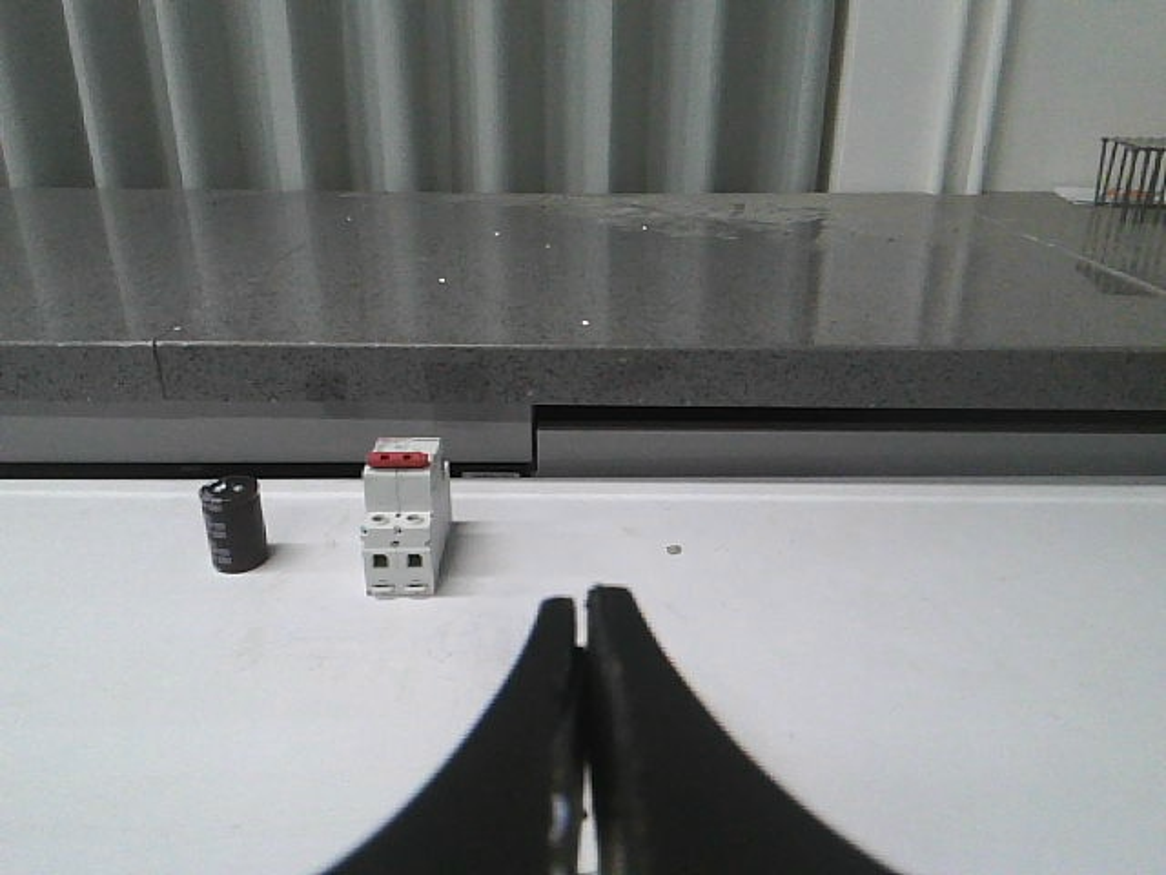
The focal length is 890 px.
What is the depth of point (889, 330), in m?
0.571
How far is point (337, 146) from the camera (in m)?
1.095
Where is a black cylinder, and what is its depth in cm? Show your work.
Position in the image: (234, 522)
Endpoints: (226, 476), (243, 571)
Size in the image = √((243 − 226)² + (571 − 476)²) = 97 px
True size ≈ 5.3 cm
Depth = focal length × true size ÷ size in the image = 890 × 5.3 ÷ 97 = 48.6 cm
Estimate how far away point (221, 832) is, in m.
0.338
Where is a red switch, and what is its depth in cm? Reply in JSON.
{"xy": [399, 460], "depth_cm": 46.2}
